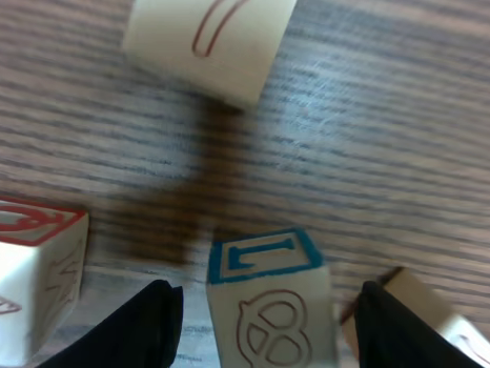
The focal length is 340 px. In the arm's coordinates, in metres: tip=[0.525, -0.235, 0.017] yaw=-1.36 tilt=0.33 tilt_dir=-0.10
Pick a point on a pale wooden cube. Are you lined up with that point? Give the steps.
Pale wooden cube: pixel (268, 285)
Where the gripper would land: (255, 300)
Gap right in the image ≈ 0.001 m
Gap up in the image ≈ 0.011 m
Image right, in the arm's axes = (cos(yaw), sin(yaw)) = (cos(-1.36), sin(-1.36)) = (0.209, -0.978)
Image up, in the arm's axes = (-sin(yaw), cos(yaw)) = (0.978, 0.209)
Move = gap right × image right + gap up × image up = 0.001 × (0.209, -0.978) + 0.011 × (0.978, 0.209) = (0.011, 0.001) m
New position = tip + move = (0.525, -0.235) + (0.011, 0.001) = (0.536, -0.234) m
Distance to move = √(0.011² + 0.001²) = 0.011 m
Lined up (within 0.02 m)? 0.011 < 0.02, so yes
